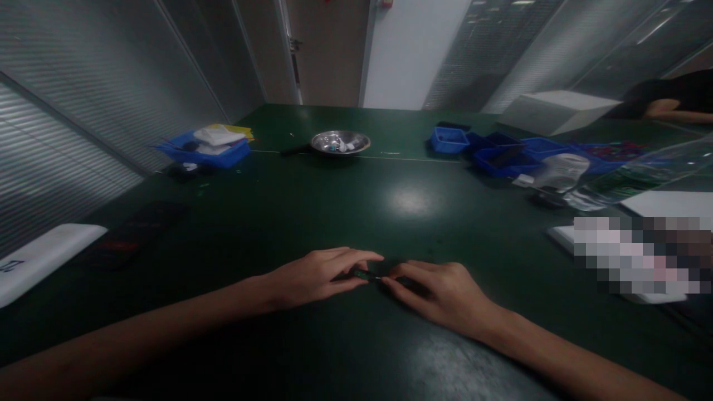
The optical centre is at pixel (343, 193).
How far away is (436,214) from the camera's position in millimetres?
425

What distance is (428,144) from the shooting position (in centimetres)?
65.2

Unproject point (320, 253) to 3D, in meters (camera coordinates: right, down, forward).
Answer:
(-0.032, 0.112, 0.243)

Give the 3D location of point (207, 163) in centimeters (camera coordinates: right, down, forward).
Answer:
(-38.6, -11.3, 49.5)

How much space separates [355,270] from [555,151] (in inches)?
30.43

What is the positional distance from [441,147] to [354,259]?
1.913 ft

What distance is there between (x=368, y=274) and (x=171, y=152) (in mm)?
652

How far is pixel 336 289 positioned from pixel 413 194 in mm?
362

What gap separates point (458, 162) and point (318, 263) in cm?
60.2

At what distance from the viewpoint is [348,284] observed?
24.4cm

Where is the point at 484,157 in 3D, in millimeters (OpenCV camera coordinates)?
(421, -142, 512)

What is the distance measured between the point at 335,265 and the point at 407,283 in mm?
112

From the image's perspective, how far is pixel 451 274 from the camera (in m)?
0.213

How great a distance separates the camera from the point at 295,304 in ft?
0.696

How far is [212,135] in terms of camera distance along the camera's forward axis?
0.502m

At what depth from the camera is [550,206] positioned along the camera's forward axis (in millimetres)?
406

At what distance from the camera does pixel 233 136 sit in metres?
0.514

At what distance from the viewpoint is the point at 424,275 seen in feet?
0.708
